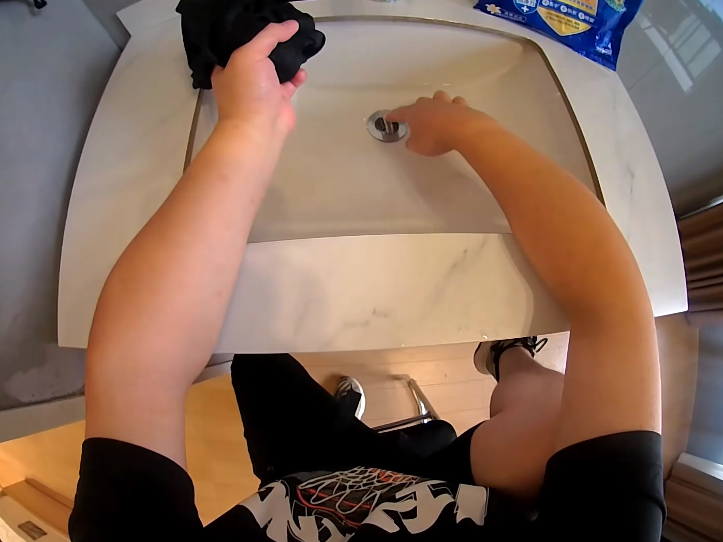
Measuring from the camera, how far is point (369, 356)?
3.261ft

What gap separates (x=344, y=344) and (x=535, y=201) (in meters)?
0.19

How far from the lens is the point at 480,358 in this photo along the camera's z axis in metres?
0.65

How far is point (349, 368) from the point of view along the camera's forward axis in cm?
98.1

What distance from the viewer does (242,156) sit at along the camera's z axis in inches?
8.22

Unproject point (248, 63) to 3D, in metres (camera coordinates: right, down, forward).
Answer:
(-0.079, -0.155, 0.187)

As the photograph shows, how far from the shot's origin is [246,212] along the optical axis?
0.722 ft

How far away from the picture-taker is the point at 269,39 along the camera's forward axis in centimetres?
18.4

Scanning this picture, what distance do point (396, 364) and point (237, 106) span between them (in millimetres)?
921

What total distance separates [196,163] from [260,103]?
0.07m

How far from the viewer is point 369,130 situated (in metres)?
0.42

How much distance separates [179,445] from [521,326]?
28.8 centimetres

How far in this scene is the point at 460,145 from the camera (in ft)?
0.94

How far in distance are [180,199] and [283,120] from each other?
106mm

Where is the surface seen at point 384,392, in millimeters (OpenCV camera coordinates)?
(77, 385, 966)

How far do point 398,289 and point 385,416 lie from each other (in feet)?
2.74

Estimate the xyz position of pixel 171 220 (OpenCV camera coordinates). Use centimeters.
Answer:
(-12.7, -3.6, 18.5)

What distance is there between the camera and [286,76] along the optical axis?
0.800 ft
